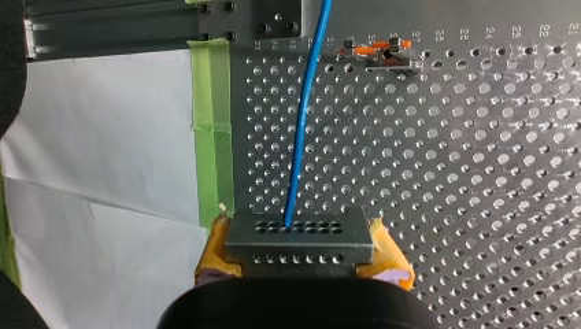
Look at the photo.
Q: 30 cm — is the spot at (x=54, y=43) closer than that to the camera?
[A] Yes
[B] No
A: [B] No
Q: Is the orange-tipped clip at (x=381, y=45) set back farther from the camera than the grey connector at (x=298, y=229)?
[A] No
[B] Yes
A: [B] Yes
Q: Give the depth of the spot at (x=58, y=176) relative to the camera.
[A] 108.2 cm
[B] 192.7 cm
[C] 60.8 cm
A: [C] 60.8 cm
Q: For my depth test, please say which of the spot at (x=446, y=273) and the spot at (x=58, y=133) is the farther object.
[A] the spot at (x=58, y=133)
[B] the spot at (x=446, y=273)
A: [A] the spot at (x=58, y=133)
Q: does the camera sit more than 20 cm from the spot at (x=436, y=310)
[A] No
[B] Yes
A: [B] Yes
Q: Compute the depth of the spot at (x=535, y=44) in camera coordinates.
[A] 15.8 cm
[B] 33.6 cm
A: [B] 33.6 cm
